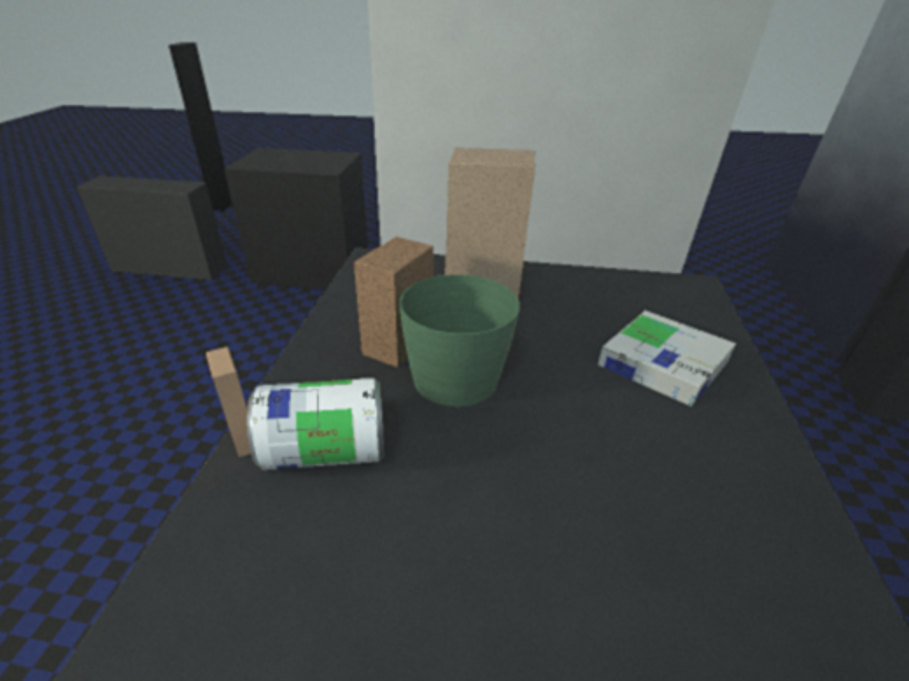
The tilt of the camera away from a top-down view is 56°.
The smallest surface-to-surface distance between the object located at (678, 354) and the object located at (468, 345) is 11.4 centimetres.
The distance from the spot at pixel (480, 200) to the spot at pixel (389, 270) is 15.7 centimetres.
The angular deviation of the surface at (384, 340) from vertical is 0°.
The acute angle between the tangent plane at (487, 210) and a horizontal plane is 90°.
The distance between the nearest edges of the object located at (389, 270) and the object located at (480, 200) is 6.3 centimetres.
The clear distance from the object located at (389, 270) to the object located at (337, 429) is 9.2 centimetres.
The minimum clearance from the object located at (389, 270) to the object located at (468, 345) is 0.8 centimetres.
